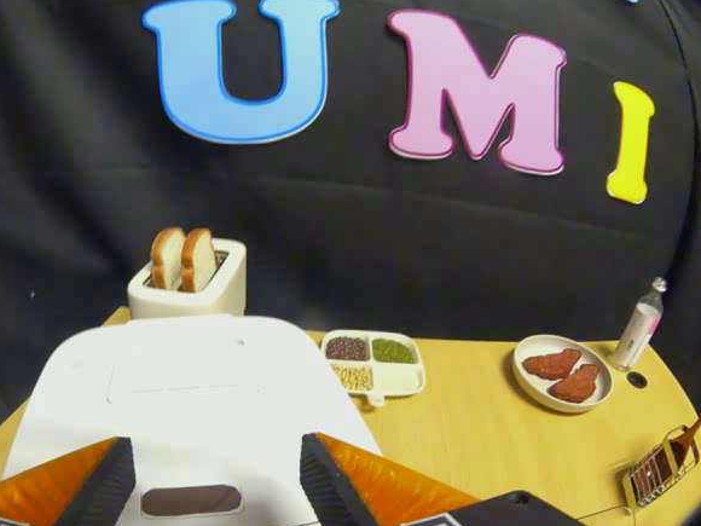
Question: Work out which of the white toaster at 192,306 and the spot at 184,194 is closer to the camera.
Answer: white toaster at 192,306

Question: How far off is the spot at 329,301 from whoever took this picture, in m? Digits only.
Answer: 0.729

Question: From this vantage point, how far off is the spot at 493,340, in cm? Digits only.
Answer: 80.5

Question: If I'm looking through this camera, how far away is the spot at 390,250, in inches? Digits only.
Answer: 27.6

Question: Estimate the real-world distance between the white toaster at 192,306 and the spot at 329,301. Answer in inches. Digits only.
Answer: 12.7

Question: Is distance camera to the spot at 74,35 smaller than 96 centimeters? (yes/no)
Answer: yes

